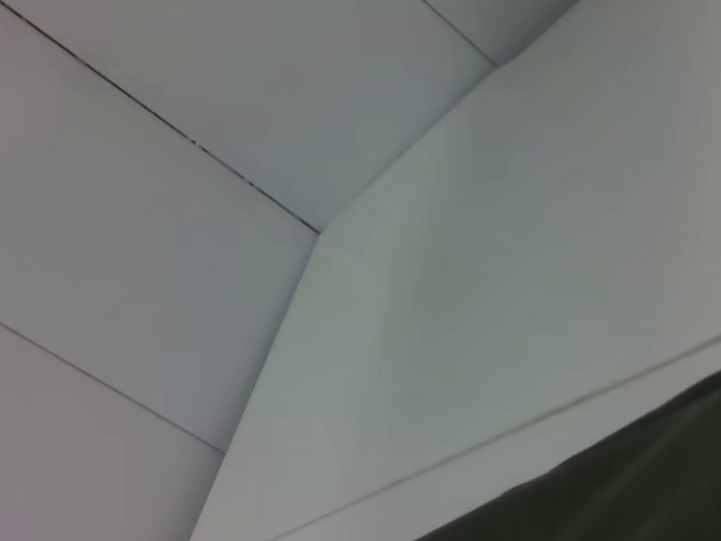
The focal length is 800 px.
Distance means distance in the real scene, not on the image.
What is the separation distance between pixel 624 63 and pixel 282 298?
60.7cm

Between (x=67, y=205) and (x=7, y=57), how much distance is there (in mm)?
202

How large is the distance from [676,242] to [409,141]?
65.2 centimetres

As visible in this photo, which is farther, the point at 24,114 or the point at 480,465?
the point at 24,114

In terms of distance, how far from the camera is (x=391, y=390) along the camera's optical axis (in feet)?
2.274

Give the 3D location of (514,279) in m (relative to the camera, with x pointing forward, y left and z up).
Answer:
(0.627, -0.120, -0.007)

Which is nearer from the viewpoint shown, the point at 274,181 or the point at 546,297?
the point at 546,297

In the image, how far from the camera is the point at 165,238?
1073 millimetres

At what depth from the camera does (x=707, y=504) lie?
0.345 metres

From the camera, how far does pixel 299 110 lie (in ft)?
3.586

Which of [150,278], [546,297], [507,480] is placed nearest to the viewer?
[507,480]

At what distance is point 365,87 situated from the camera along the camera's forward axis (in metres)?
1.057

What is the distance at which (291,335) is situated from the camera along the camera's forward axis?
106.2cm

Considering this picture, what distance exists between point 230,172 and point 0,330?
393 millimetres

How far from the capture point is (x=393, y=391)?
2.259ft

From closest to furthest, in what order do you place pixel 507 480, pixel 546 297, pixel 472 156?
pixel 507 480, pixel 546 297, pixel 472 156

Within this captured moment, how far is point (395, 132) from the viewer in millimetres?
1097

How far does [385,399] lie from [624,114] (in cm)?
30.4

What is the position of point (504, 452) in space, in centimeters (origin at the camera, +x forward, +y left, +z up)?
(49.7, -8.9, -11.3)

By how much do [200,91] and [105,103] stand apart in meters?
0.124

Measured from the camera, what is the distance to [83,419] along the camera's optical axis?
93.1 centimetres

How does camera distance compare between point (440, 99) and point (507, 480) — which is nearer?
point (507, 480)

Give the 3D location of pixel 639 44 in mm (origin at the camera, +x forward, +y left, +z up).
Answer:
(702, -239, 194)
